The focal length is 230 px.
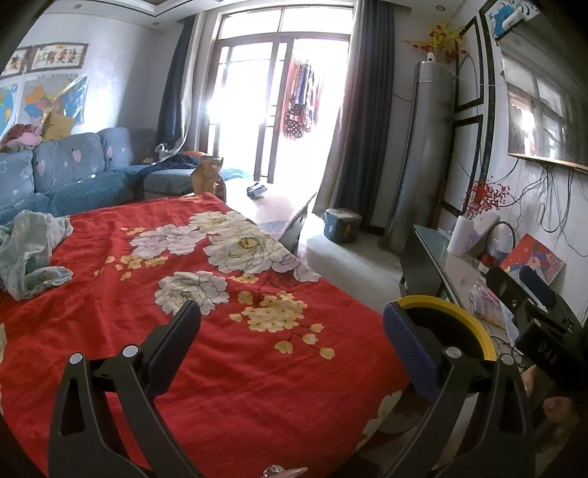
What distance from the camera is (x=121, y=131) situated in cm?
201.3

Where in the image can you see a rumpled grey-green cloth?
(29, 253)

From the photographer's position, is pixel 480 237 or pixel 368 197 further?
pixel 368 197

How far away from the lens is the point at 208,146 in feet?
8.47

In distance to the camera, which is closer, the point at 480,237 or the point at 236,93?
the point at 480,237

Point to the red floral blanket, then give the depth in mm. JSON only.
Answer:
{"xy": [235, 367], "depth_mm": 196}

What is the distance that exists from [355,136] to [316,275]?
1.86 m

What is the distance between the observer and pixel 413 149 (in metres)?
1.57

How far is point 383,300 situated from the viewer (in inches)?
49.97

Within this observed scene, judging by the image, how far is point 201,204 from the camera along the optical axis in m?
0.64

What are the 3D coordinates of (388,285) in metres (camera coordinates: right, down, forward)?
(0.651, 0.302, 1.413)

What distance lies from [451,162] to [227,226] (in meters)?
1.95

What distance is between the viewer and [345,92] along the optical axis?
1720mm

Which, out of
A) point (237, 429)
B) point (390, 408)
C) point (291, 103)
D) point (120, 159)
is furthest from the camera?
point (291, 103)

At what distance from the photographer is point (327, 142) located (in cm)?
265.1

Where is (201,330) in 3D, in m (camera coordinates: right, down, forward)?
(-0.108, 0.105, 0.237)

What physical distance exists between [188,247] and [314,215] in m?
1.99

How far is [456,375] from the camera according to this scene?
4.9cm

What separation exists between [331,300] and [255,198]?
44.21 inches
